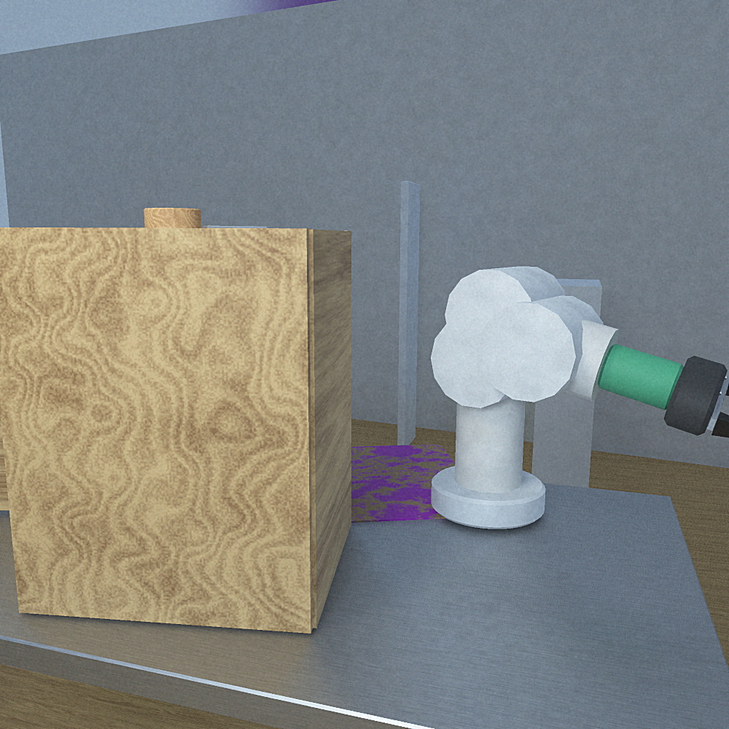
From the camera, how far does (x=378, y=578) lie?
69.8 cm

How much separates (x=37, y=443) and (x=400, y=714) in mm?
372

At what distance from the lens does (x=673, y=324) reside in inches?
138.28

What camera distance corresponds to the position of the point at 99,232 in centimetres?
55.4

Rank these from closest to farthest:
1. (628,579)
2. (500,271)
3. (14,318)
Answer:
(14,318)
(628,579)
(500,271)

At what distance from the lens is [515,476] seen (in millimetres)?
839

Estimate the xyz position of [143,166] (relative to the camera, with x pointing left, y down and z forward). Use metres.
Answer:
(1.545, -1.386, 4.833)

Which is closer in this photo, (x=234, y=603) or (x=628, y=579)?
(x=234, y=603)

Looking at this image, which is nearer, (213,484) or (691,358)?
(213,484)

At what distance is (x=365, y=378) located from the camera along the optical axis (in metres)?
4.339

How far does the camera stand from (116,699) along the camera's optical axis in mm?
1741

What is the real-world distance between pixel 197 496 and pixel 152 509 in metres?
0.043

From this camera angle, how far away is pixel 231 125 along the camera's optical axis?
4.466m

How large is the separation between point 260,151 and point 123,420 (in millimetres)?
4098

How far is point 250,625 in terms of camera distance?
23.72 inches

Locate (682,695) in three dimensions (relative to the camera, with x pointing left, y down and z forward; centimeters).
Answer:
(-24.1, 25.0, 52.2)

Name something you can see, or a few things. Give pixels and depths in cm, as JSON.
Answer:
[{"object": "cylinder", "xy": [172, 218], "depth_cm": 66.0}]
